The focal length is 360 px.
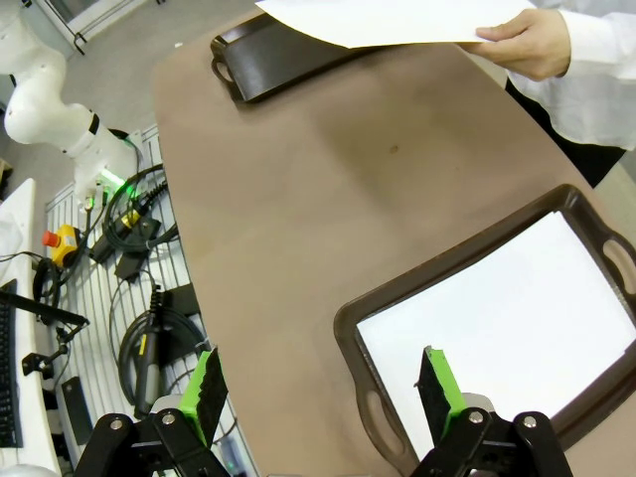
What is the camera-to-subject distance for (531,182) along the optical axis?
0.449m

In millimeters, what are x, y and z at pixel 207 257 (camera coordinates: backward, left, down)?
(-519, 168, 17)

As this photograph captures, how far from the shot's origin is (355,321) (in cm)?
41.8

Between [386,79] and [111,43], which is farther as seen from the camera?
[111,43]

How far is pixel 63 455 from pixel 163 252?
21.94 inches

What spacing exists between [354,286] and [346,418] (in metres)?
0.166

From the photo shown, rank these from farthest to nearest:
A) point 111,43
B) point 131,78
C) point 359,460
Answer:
point 111,43, point 131,78, point 359,460

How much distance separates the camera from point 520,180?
0.454 meters

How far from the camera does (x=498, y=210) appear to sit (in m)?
0.447

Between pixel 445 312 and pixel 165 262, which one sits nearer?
pixel 445 312

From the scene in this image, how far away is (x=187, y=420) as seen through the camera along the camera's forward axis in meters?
0.092

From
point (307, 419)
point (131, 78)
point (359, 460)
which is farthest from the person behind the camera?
point (131, 78)

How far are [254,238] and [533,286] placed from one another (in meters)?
0.385

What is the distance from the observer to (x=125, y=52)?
2585mm

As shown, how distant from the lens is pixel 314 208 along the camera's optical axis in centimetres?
51.0

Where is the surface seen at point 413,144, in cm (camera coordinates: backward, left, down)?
(-51.4, -14.2, -15.4)

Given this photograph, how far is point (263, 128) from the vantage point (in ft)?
1.946

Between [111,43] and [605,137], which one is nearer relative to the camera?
[605,137]

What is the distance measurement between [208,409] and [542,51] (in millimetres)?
399

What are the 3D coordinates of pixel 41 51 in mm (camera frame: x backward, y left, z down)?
(-493, 574, -403)

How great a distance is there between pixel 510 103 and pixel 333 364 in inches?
19.40

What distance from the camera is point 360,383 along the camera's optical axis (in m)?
0.382

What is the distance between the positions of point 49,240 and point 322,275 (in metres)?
0.705
